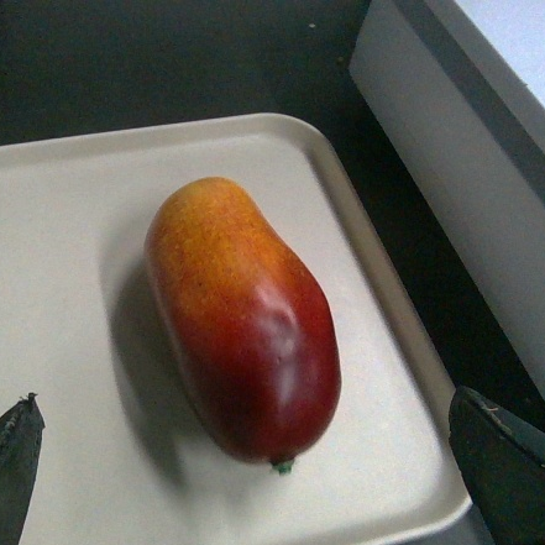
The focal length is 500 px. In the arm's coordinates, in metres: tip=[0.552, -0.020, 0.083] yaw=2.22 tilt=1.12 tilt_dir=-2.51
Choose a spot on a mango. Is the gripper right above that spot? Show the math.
Mango: pixel (241, 316)
Going straight down, the gripper lands at: (218, 516)
Gap right in the picture ≈ 0.006 m
Gap up in the picture ≈ 0.049 m
Picture right, in the arm's axes = (cos(yaw), sin(yaw)) = (cos(2.22), sin(2.22)) = (-0.605, 0.797)
Picture up, in the arm's axes = (-sin(yaw), cos(yaw)) = (-0.797, -0.605)
Move = gap right × picture right + gap up × picture up = 0.006 × (-0.605, 0.797) + 0.049 × (-0.797, -0.605) = (-0.043, -0.025) m
Goal = tip + move = (0.552, -0.020) + (-0.043, -0.025) = (0.509, -0.045) m
Length of the move = √((-0.043)² + (-0.025)²) = 0.050 m
Lined up (within 0.02 m)? 0.050 ≥ 0.02, so no
